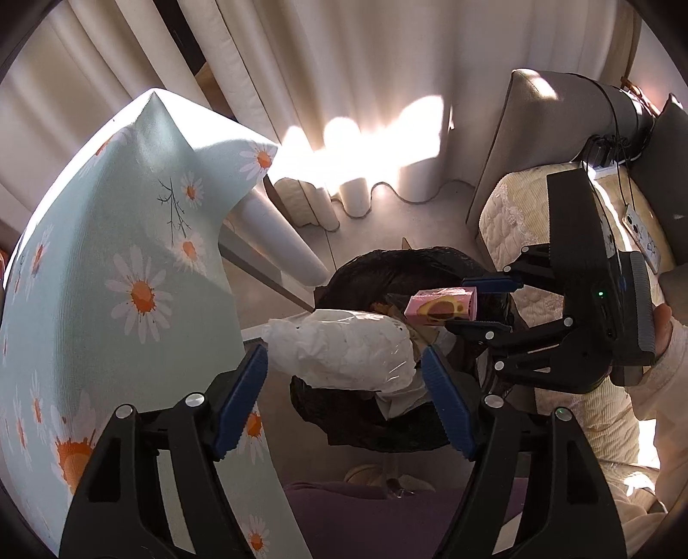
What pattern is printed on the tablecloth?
White daisies with orange centres
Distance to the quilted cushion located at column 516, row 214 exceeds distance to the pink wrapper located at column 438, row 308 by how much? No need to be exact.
Depth difference is 240 millimetres.
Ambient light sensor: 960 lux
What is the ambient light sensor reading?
960 lux
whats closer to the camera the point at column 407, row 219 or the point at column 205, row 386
I'd say the point at column 205, row 386.
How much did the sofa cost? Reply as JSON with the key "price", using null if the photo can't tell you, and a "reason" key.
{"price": null, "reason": "The photo does not show what the sofa cost."}
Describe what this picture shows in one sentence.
Two black grippers hold a crumpled white bundle and a small pink item over a bin lined with a black bag, between a cloth-covered table and a sofa.
